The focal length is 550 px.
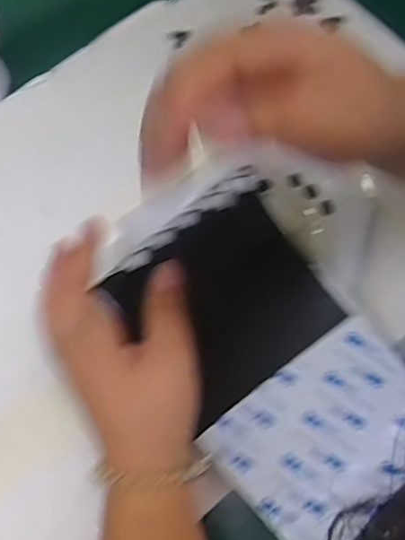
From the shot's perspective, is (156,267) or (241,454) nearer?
(156,267)

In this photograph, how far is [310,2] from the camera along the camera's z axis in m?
0.47

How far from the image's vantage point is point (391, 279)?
1.377 feet

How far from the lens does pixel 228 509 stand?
0.36 m

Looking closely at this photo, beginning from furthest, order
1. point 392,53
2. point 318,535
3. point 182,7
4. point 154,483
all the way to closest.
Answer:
1. point 182,7
2. point 392,53
3. point 318,535
4. point 154,483

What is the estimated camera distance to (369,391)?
1.115 feet

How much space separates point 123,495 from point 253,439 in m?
0.09

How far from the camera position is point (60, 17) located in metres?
0.95

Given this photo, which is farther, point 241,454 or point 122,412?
point 241,454

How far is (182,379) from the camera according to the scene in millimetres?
287

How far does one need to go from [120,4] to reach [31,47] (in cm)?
22.3

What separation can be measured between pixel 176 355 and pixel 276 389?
80 mm

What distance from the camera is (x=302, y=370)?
0.34 m

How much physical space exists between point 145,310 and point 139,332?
0.01 meters

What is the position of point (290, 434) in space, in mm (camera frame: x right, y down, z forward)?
(53, 99, 334)

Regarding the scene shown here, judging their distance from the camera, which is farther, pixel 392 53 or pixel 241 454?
pixel 392 53

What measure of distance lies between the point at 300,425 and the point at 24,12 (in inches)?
36.00

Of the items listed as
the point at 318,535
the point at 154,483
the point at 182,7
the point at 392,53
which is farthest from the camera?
the point at 182,7

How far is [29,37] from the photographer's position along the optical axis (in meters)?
0.99

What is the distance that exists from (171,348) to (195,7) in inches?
14.44

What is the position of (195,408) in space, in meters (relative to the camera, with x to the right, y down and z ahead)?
(-0.003, 0.072, 0.289)

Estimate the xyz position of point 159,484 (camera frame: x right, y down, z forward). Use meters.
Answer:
(-0.021, 0.106, 0.278)

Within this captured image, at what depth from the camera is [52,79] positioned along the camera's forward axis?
45.3 cm
